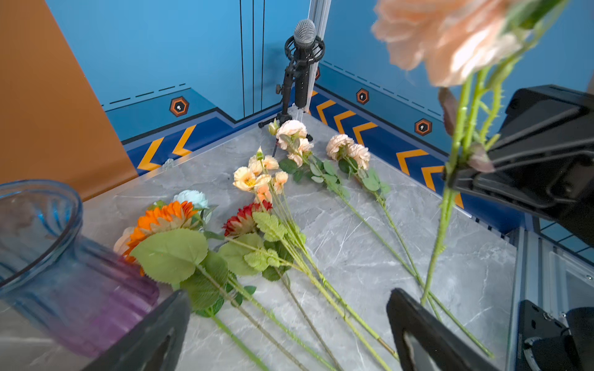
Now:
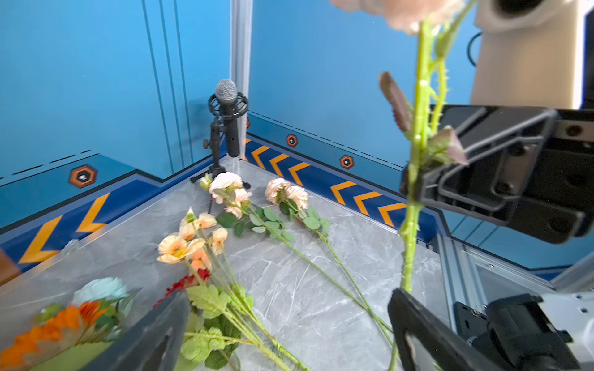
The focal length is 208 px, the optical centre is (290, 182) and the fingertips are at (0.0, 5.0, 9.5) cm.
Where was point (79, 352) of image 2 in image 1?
[182, 232]
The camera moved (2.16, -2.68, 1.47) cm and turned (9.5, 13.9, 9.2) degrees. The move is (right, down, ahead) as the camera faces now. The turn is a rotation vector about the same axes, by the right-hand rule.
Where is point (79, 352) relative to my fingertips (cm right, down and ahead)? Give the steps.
Match in image 1: (182, 232)
Lens distortion: small, but non-square pixels can throw off triangulation
Depth: about 20.7 cm
Right of the camera: about -21.1 cm
Down from the camera: about 16.0 cm
From the fingertips = (right, down, depth) - fingertips = (-21.1, 16.0, 20.7) - (0.0, 5.0, 9.5) = (-21.1, 11.0, 11.2) cm
Between the fingers? no
